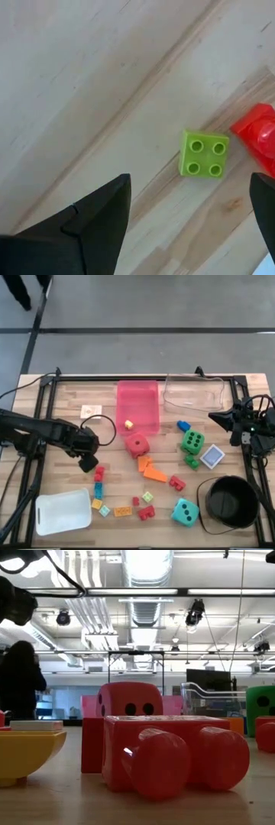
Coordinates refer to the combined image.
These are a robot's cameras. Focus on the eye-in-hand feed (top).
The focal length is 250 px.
(1) Distance of the small green brick @ x=204, y=155 from the lens? In centimetres, please.
Solution: 17.9
(2) What does the small green brick @ x=204, y=155 measure across? In centimetres, please.
Solution: 3.4
